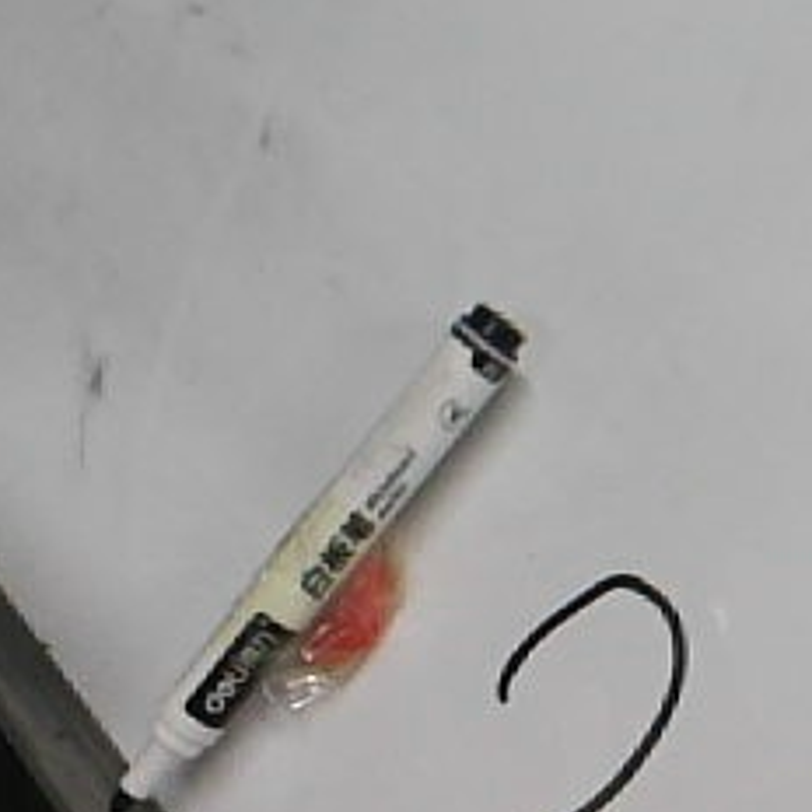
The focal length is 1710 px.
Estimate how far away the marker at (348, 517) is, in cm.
37.4
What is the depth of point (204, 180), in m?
0.438
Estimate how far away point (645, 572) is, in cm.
34.4
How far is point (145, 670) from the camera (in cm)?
40.8
